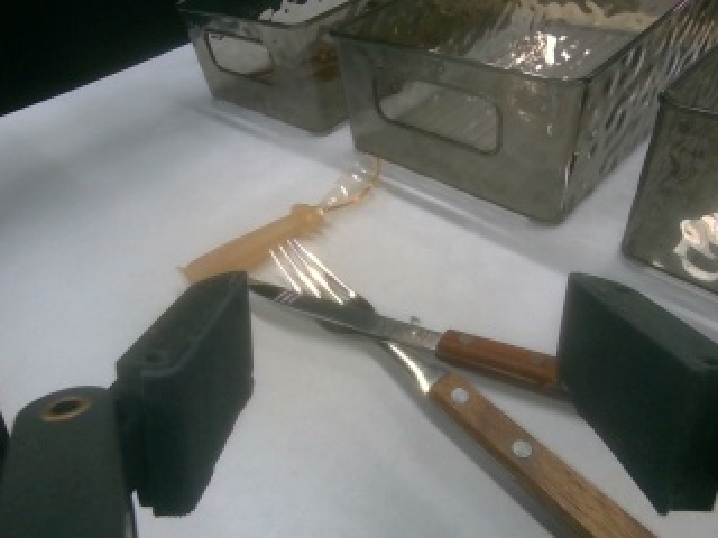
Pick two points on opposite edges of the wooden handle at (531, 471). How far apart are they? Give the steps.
Actual size ≈ 1.4 cm
Opposite edges: (521, 485), (549, 451)
Apparent size = √((549 − 521)² + (485 − 451)²) = 44 px
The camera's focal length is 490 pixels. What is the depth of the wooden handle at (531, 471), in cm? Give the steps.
Distance from the camera = focal length × actual size / apparent size = 490 × 1.4 / 44 = 15.6 cm
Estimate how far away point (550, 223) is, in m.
0.249
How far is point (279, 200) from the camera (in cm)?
30.0
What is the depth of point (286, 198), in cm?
30.1
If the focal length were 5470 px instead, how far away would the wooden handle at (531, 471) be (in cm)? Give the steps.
Distance from the camera = focal length × actual size / apparent size = 5470 × 1.4 / 44 = 174.0 cm
